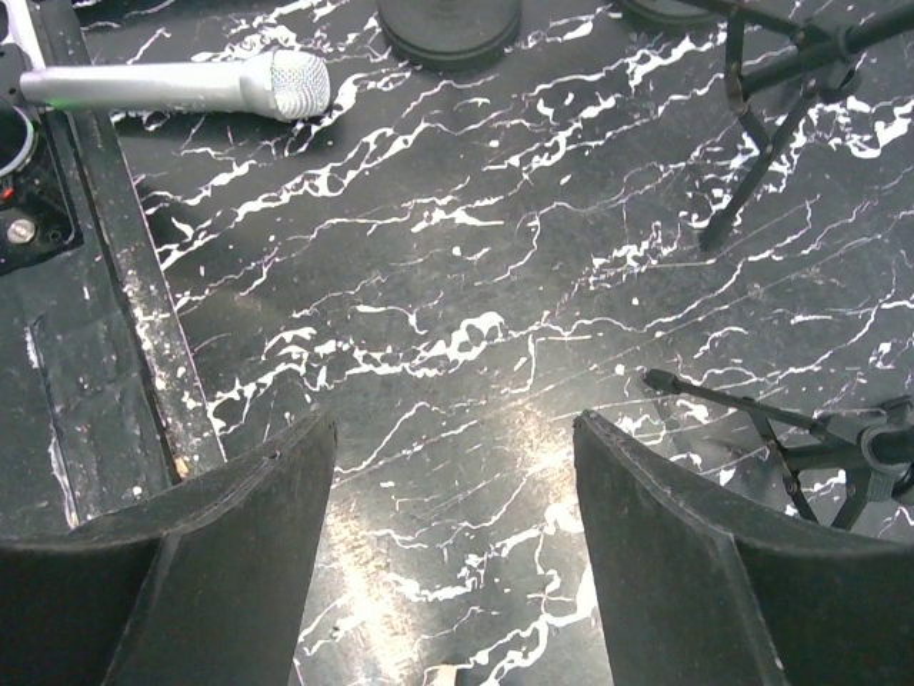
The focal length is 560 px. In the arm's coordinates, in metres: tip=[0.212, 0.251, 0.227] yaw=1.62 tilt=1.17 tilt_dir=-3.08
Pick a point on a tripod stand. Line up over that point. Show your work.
Tripod stand: at (874, 450)
Spot straight below the gripper: (468, 483)
Gap right in the picture ~ 0.186 m
Gap up in the picture ~ 0.006 m
Picture right, in the arm's axes = (cos(yaw), sin(yaw)) = (cos(1.62), sin(1.62)) = (-0.049, 0.999)
Picture up, in the arm's axes = (-sin(yaw), cos(yaw)) = (-0.999, -0.049)
Move = gap right * picture right + gap up * picture up = 0.186 * (-0.049, 0.999) + 0.006 * (-0.999, -0.049) = (-0.015, 0.186) m
New position = tip + move = (0.212, 0.251) + (-0.015, 0.186) = (0.197, 0.437) m
Length of the move = sqrt((-0.015)**2 + 0.186**2) = 0.187 m
Lined up before moving (within 0.02 m)? 0.187 >= 0.02, so no
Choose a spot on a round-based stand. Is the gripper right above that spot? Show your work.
Round-based stand: at (439, 35)
Spot straight below the gripper: (468, 483)
Gap right in the picture ~ -0.020 m
Gap up in the picture ~ 0.328 m
Picture right, in the arm's axes = (cos(yaw), sin(yaw)) = (cos(1.62), sin(1.62)) = (-0.049, 0.999)
Picture up, in the arm's axes = (-sin(yaw), cos(yaw)) = (-0.999, -0.049)
Move = gap right * picture right + gap up * picture up = -0.020 * (-0.049, 0.999) + 0.328 * (-0.999, -0.049) = (-0.327, -0.036) m
New position = tip + move = (0.212, 0.251) + (-0.327, -0.036) = (-0.115, 0.215) m
Length of the move = sqrt((-0.327)**2 + (-0.036)**2) = 0.329 m
Lined up (within 0.02 m)? 0.329 >= 0.02, so no
